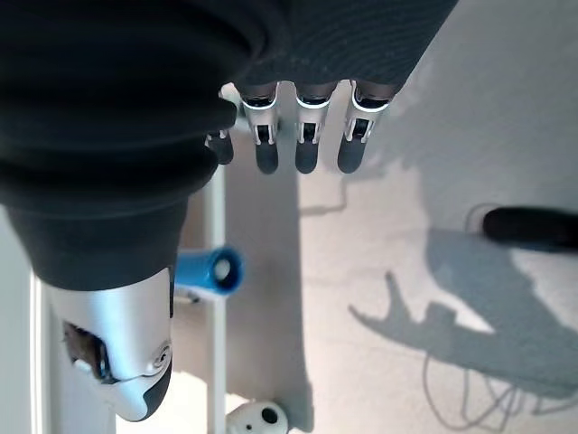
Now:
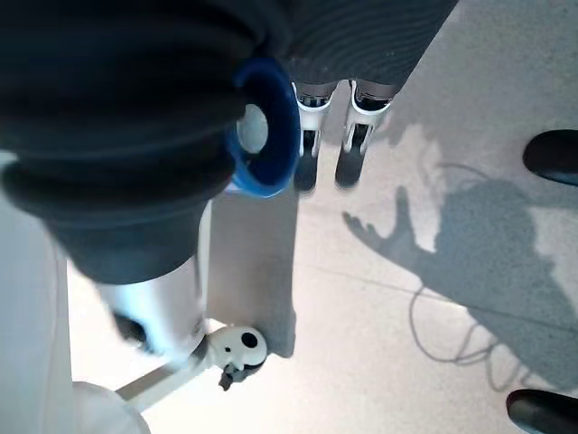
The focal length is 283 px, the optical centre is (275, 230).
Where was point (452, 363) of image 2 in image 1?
[468, 429]
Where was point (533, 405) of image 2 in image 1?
out of view
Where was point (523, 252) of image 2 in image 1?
[505, 313]
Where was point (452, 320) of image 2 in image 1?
[458, 383]
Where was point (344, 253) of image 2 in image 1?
[348, 322]
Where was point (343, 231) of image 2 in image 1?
[345, 305]
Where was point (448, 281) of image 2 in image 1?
[445, 344]
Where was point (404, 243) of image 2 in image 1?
[399, 310]
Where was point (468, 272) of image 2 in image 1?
[461, 334]
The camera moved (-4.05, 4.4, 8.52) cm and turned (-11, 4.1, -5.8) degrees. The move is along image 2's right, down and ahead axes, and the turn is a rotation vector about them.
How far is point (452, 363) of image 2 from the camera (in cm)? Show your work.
In image 1: (468, 429)
Lens distortion: small
With the camera's turn undone = (468, 429) rotated by (11, -4.1, 5.8) degrees = (406, 365)
Disparity in x = 406 - 452 = -46 px
Pixels from centre = 406 - 275 = 131 px
Depth = (focal length * move right - pixels from centre * move ahead) / disparity = (283 * (-4.05) - 131 * 8.52) / (-46) = (-1146.15 - 1116.12) / (-46) = -2262.27 / (-46) = 49.2 cm
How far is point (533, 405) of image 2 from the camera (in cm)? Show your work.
In image 1: out of view, so can't triangulate
Depth by eye: about 42.4 cm
